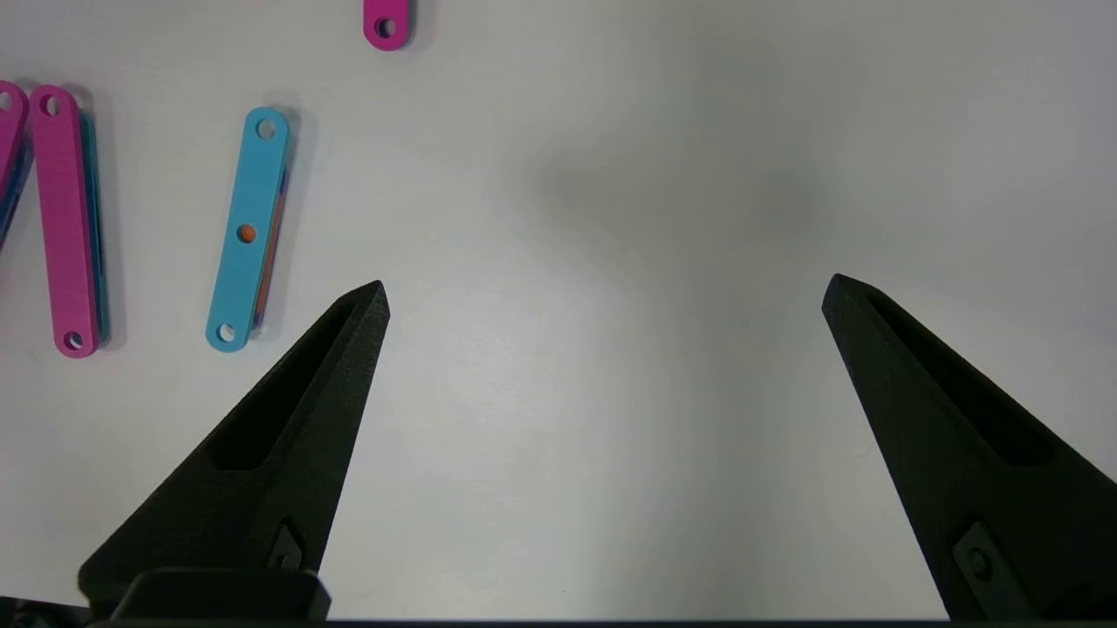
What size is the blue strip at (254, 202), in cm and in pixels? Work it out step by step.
Actual span ~ 11.9 cm
Edge pixels: (226, 352), (272, 108)
Span in the image = sqrt((272 - 226)**2 + (352 - 108)**2) = 248 px
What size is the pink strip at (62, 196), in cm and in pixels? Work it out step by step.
Actual span ~ 12.8 cm
Edge pixels: (52, 86), (77, 357)
Span in the image = sqrt((77 - 52)**2 + (357 - 86)**2) = 272 px
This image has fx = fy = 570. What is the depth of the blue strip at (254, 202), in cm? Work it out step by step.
Distance = focal length * actual span / span in the image = 570 * 11.9 / 248 = 27.4 cm
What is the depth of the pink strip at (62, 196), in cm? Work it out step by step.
Distance = focal length * actual span / span in the image = 570 * 12.8 / 272 = 26.8 cm
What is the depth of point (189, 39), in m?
0.27
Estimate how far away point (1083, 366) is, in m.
0.29
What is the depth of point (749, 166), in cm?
27.5
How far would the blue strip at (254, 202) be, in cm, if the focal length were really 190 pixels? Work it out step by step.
Distance = focal length * actual span / span in the image = 190 * 11.9 / 248 = 9.1 cm
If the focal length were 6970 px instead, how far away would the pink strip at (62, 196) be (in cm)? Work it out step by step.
Distance = focal length * actual span / span in the image = 6970 * 12.8 / 272 = 328.0 cm
